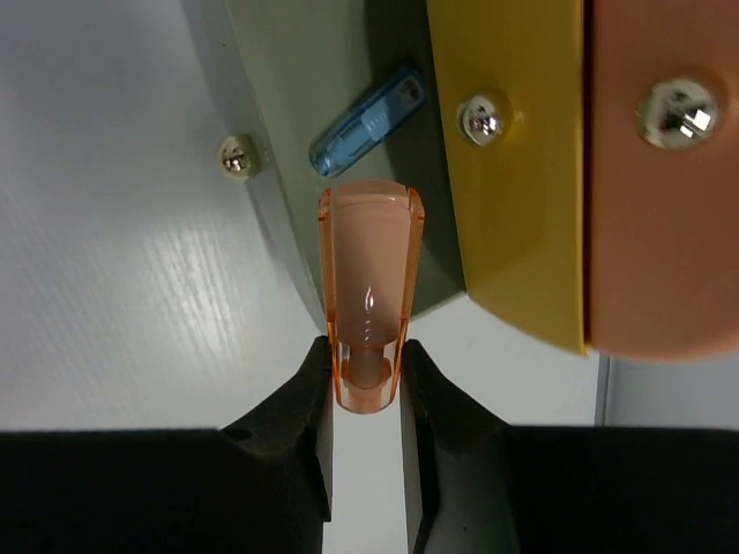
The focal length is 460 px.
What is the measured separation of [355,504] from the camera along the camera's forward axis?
0.416 metres

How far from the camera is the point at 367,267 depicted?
12.0 centimetres

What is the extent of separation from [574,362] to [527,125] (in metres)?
0.404

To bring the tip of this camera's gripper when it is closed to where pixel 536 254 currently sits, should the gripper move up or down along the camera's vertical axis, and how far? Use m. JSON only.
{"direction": "up", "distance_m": 0.034}

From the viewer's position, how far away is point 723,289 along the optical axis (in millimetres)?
144

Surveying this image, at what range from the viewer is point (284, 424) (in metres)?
0.080

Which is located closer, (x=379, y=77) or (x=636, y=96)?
(x=636, y=96)

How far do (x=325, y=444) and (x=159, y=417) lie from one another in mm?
238

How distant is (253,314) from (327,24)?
0.185 m

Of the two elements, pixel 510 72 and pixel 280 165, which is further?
pixel 280 165

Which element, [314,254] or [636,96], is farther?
[314,254]

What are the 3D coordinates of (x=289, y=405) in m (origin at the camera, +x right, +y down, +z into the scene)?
(-0.018, 0.024, 0.090)

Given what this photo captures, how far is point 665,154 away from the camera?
0.464 ft

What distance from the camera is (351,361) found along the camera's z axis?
0.134 m

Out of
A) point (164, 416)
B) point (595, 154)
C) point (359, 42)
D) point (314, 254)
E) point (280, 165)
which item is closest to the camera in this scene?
point (595, 154)

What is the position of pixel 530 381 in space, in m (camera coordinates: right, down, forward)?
(0.163, 0.105, 0.483)

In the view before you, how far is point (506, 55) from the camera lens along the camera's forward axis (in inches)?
6.76

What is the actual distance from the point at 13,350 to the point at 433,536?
273 millimetres

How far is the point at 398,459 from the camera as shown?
424 mm

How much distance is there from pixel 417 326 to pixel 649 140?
26.8 cm

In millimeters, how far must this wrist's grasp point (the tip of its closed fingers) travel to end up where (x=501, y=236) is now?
101

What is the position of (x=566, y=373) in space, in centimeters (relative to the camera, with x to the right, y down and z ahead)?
(21.2, 10.2, 51.0)

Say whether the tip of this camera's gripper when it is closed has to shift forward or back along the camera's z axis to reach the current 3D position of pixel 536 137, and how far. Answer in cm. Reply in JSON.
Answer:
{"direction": "forward", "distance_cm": 2.6}

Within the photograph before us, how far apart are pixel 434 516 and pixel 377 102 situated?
0.803 ft

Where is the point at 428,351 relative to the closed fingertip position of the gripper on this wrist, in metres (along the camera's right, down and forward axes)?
(0.048, 0.039, 0.251)

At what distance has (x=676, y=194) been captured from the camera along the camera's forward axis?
14.4cm

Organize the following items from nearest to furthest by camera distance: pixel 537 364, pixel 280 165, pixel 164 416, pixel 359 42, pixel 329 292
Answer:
pixel 329 292, pixel 280 165, pixel 359 42, pixel 164 416, pixel 537 364
